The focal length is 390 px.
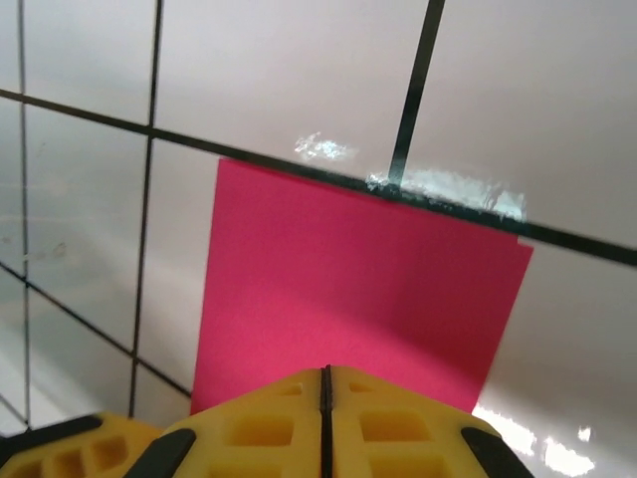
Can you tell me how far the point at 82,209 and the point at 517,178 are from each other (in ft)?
0.595

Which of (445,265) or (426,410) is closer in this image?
(426,410)

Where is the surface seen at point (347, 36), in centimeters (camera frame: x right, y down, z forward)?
(0.8, -5.5, 10.4)

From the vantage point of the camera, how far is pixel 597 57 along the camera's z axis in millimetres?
79

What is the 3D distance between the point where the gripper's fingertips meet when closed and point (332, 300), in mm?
31

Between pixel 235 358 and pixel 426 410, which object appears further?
pixel 235 358

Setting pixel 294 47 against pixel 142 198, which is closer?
pixel 294 47

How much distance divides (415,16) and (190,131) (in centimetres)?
8.3

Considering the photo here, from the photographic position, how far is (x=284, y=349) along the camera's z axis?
131 mm

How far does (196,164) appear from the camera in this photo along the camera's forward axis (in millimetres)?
140

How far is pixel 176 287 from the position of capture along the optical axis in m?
0.155

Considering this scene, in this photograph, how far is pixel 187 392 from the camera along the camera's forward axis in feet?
0.530

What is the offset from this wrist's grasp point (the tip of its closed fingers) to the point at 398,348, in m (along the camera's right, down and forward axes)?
(0.020, -0.005, 0.017)

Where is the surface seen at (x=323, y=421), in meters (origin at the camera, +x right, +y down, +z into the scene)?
(0.001, 0.032, 0.071)

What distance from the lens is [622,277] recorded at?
3.22 inches

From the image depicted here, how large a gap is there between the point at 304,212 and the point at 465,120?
51 mm

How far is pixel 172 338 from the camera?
0.161 metres

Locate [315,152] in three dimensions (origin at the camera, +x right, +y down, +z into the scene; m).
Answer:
(-0.001, -0.026, 0.115)

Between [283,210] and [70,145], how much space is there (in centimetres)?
12.3

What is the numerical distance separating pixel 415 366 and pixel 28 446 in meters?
0.126

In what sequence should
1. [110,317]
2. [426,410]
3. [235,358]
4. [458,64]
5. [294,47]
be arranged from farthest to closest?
[110,317]
[235,358]
[294,47]
[458,64]
[426,410]

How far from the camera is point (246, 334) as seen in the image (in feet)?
0.456

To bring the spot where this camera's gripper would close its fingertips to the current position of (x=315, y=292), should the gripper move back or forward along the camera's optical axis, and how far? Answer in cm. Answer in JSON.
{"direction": "forward", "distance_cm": 2.8}

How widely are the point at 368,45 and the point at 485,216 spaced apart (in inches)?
2.09

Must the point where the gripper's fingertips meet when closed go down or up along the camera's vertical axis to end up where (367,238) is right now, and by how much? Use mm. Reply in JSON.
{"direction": "up", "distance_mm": 36}

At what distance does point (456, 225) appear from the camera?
0.097 m

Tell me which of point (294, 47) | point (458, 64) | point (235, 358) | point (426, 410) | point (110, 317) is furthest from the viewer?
point (110, 317)
